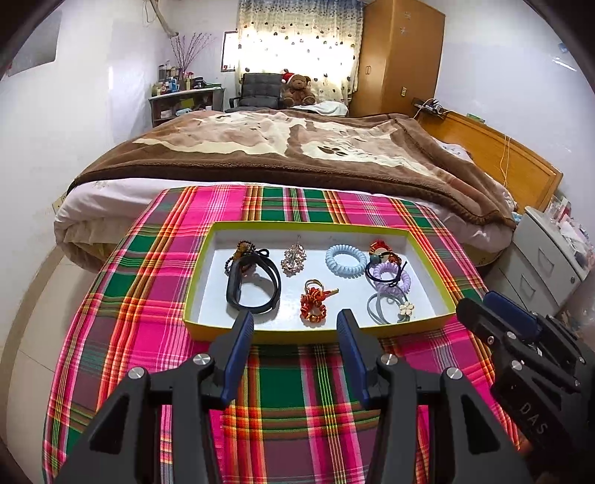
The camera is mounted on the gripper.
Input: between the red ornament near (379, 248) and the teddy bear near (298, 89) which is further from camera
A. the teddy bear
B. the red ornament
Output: A
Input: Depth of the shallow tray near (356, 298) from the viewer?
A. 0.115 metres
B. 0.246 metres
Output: B
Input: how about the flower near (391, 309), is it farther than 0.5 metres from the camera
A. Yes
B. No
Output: B
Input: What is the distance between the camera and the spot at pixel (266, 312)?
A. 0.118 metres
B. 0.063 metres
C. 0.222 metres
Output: C
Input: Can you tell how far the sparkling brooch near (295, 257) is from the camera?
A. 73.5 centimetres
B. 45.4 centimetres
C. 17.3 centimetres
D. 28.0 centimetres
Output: D
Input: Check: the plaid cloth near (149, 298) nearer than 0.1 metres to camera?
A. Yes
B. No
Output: B
